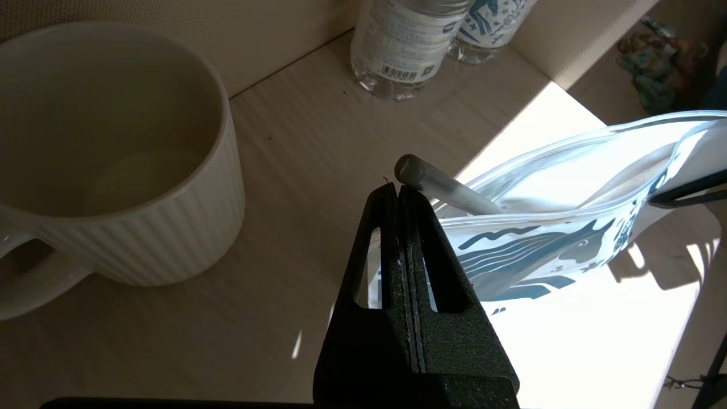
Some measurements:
**Question:** the point at <454, 162> vs the point at <10, 282>, which is further away
A. the point at <454, 162>
B. the point at <10, 282>
**Answer:** A

**Question:** For this image, determine the depth of the point at <113, 330>.
A. 0.32 m
B. 0.18 m
**Answer:** B

**Question:** Say whether the point at <194, 50> is located less than 0.11 m from the camera that shot this.
A. No
B. Yes
**Answer:** A

**Question:** Taking 0.2 m as the threshold, is the point at <272, 64> beyond it from the camera?
A. Yes
B. No
**Answer:** A

**Question:** How far would I have to move to get from the point at <267, 255> to the point at <272, 64> in a straight line?
A. 0.14 m
B. 0.03 m
C. 0.08 m
D. 0.05 m
**Answer:** A

